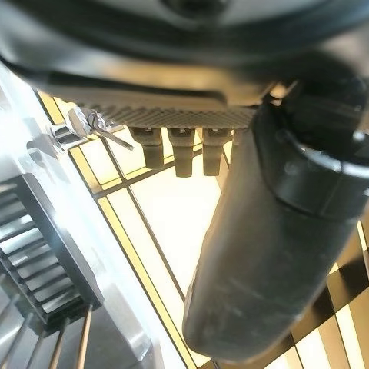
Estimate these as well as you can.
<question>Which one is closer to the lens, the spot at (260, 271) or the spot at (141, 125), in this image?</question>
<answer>the spot at (260, 271)</answer>
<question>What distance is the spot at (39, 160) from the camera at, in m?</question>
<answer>0.390 m</answer>
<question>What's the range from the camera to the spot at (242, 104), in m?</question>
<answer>0.061 m</answer>
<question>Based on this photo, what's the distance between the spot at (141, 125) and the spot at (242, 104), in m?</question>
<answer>0.042 m</answer>
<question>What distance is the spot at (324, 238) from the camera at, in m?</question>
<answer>0.056 m</answer>
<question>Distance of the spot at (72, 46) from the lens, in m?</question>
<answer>0.048 m</answer>
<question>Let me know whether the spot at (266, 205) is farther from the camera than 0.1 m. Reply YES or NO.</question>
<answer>NO</answer>
